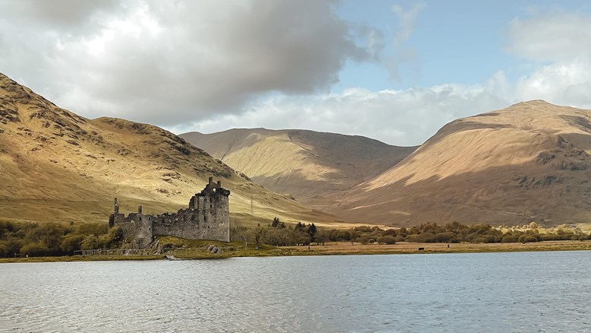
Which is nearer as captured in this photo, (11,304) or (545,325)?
(545,325)

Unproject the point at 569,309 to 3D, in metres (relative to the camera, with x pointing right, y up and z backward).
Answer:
(23.99, -12.48, -59.28)

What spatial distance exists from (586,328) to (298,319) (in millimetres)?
21800

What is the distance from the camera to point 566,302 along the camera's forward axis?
63938mm

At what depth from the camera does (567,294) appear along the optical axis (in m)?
71.2

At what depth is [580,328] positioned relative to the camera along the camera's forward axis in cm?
4862

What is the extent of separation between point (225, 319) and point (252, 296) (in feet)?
58.2

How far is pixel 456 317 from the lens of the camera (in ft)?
183

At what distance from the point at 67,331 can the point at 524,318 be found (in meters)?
35.3

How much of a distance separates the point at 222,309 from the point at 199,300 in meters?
8.26

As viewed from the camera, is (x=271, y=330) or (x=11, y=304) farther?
(x=11, y=304)

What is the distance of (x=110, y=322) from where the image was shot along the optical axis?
55.1 m

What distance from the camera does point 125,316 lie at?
58719 millimetres

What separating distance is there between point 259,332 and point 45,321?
19045 millimetres

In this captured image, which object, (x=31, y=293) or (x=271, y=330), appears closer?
(x=271, y=330)

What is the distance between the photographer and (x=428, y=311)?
5978 cm

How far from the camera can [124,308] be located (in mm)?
64562

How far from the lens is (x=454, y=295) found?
7281 cm

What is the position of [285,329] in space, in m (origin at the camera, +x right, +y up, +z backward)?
(-0.76, -12.15, -50.47)

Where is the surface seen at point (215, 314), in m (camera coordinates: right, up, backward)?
(-7.06, -13.01, -59.56)

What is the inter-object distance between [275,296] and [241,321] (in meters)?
18.1
